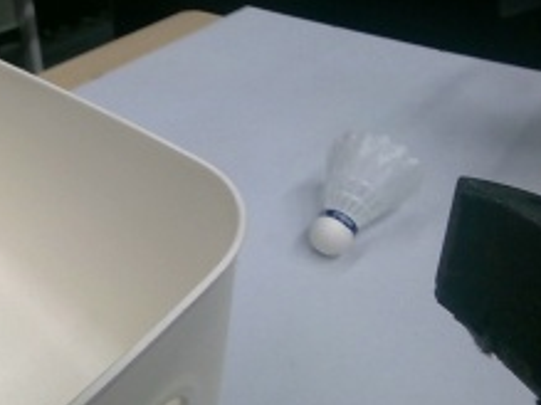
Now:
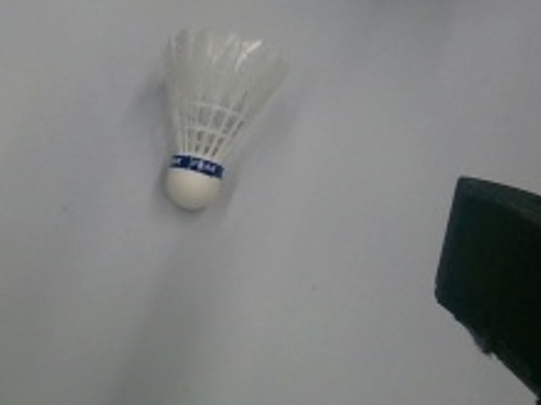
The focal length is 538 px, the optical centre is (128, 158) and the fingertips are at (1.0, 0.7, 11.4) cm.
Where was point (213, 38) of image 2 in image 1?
[371, 136]
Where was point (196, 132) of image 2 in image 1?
[343, 196]
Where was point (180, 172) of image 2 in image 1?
[326, 220]
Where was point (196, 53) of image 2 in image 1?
[355, 144]
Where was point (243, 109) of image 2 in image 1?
[383, 193]
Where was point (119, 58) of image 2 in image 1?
[288, 164]
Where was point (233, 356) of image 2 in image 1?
[341, 358]
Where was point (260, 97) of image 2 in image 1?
[398, 194]
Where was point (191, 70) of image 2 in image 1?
[349, 155]
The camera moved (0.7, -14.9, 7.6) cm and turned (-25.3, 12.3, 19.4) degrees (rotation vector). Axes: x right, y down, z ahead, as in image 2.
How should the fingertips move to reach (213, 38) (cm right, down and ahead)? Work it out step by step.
Match in image 1: (371, 136)
Lens distortion: small
Without the rotation = (371, 136) rotated by (25.3, -12.3, -19.4) degrees = (204, -180)
Disparity in y = -180 − 38 = -218 px
Pixels from centre = -180 − 158 = -338 px
Depth = (focal length × move down − pixels from centre × move ahead) ÷ disparity = (538 × (-14.9) − (-338) × 7.6) ÷ (-218) = (-8016.2 − (-2568.8)) ÷ (-218) = -5447.4 ÷ (-218) = 25.0 cm
Right of the camera = (x − centre x) × depth ÷ focal length = (213 − 128) × 25.0 ÷ 538 = 3.9 cm
Down from the camera = (y − centre y) × depth ÷ focal length = (38 − 158) × 25.0 ÷ 538 = -5.6 cm
Offset = (right, down, depth) − fingertips = (3.9, -5.6, 25.0) − (1.0, 0.7, 11.4) = (2.9, -6.3, 13.6) cm
Between the fingers? no
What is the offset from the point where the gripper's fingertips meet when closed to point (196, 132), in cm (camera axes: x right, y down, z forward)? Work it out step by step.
Match in image 1: (343, 196)
Lens distortion: small
Without the rotation = (343, 196) rotated by (25.3, -12.3, -19.4) degrees = (191, -102)
Disparity in y = -102 − 132 = -234 px
Pixels from centre = -102 − 158 = -260 px
Depth = (focal length × move down − pixels from centre × move ahead) ÷ disparity = (538 × (-14.9) − (-260) × 7.6) ÷ (-234) = (-8016.2 − (-1976)) ÷ (-234) = -6040.2 ÷ (-234) = 25.8 cm
Right of the camera = (x − centre x) × depth ÷ focal length = (196 − 128) × 25.8 ÷ 538 = 3.3 cm
Down from the camera = (y − centre y) × depth ÷ focal length = (132 − 158) × 25.8 ÷ 538 = -1.2 cm
Offset = (right, down, depth) − fingertips = (3.3, -1.2, 25.8) − (1.0, 0.7, 11.4) = (2.3, -1.9, 14.4) cm
Between the fingers? no
